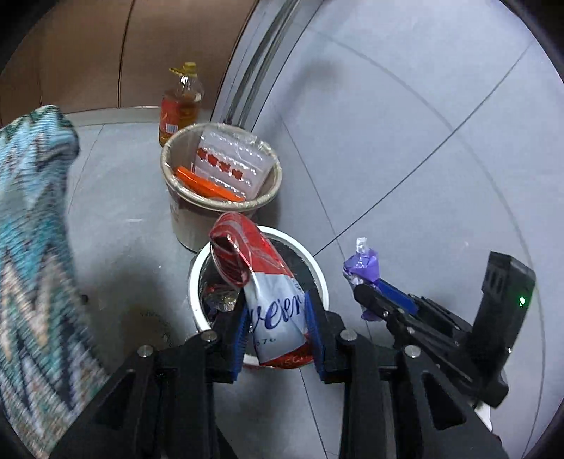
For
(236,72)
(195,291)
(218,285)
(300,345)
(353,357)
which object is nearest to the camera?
(353,357)

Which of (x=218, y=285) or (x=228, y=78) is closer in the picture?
(x=218, y=285)

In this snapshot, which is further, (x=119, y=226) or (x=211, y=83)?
(x=211, y=83)

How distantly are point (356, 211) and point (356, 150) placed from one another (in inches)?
4.48

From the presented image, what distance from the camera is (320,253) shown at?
0.47 metres

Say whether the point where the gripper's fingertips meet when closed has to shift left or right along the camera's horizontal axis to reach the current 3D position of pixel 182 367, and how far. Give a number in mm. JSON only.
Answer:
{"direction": "left", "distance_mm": 32}

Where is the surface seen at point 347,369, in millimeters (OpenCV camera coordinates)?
(24, 47, 64)

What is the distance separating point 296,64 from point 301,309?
2.240 ft

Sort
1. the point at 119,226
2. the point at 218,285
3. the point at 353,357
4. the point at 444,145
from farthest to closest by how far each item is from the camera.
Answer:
the point at 119,226
the point at 218,285
the point at 444,145
the point at 353,357

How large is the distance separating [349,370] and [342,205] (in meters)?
0.37

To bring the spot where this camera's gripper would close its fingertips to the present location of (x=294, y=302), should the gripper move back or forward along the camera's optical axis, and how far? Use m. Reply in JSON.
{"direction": "back", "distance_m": 0.024}

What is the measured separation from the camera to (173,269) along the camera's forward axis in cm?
54.3

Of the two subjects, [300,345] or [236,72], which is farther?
[236,72]

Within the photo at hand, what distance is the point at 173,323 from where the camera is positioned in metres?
0.47

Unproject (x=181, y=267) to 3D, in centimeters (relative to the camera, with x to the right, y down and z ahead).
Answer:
(-27.1, 8.1, 55.6)

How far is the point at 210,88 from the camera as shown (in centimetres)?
71.5

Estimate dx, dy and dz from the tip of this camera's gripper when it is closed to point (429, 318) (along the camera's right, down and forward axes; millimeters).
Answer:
(150, 45, 37)

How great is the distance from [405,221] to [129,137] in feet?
3.25

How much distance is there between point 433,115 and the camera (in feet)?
0.70

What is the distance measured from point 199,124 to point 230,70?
0.43 m

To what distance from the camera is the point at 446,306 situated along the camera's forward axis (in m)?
0.22

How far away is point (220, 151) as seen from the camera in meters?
0.47

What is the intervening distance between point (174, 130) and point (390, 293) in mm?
833

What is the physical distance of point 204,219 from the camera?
1.376 feet

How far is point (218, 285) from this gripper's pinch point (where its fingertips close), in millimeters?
343

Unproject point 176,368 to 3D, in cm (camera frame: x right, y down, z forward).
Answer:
(-3.7, 4.7, 6.1)

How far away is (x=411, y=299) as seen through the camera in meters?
0.18
